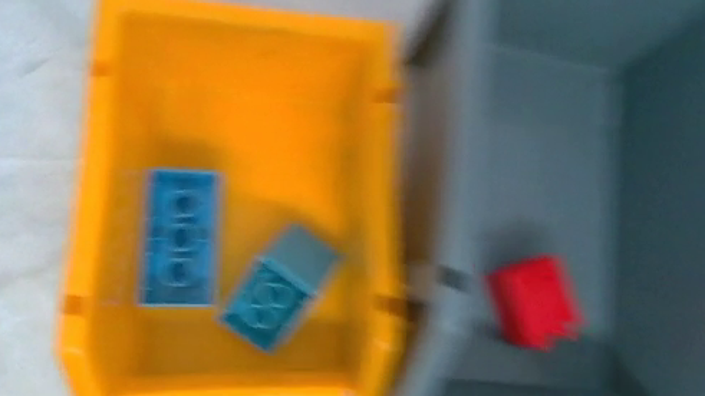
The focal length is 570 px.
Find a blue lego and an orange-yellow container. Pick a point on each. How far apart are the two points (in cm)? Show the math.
Blue lego: pixel (178, 261), depth: about 25.5 cm
Orange-yellow container: pixel (274, 99), depth: about 29.8 cm
Offset across the image: about 8.9 cm
Depth offset = 29.8 - 25.5 = 4.3 cm
Total distance = sqrt(offset across the image^2 + depth offset^2) = sqrt(8.9^2 + 4.3^2) = 9.9 cm
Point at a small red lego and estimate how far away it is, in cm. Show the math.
Location: (539, 312)
Opposite edges: (499, 317), (569, 294)
Size in pixels = sqrt((569 - 499)^2 + (317 - 294)^2) = 74 px
Physical size: about 3.9 cm
Distance = focal length * physical size / size in pixels = 570 * 3.9 / 74 = 30.0 cm
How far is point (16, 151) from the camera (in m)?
0.267
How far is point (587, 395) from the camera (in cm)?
32.0
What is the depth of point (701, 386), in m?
0.253
